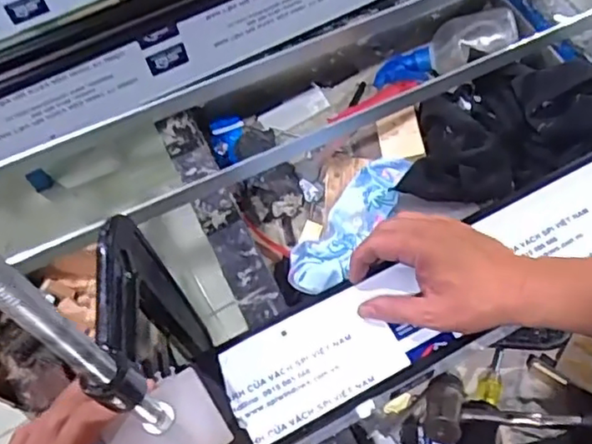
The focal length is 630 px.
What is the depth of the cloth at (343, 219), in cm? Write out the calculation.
Edges: (406, 159), (296, 290)
True size ≈ 19.4 cm
Apparent size = √((406 - 296)² + (290 - 159)²) = 171 px
Distance = focal length · true size / apparent size = 630 · 19.4 / 171 = 71.5 cm
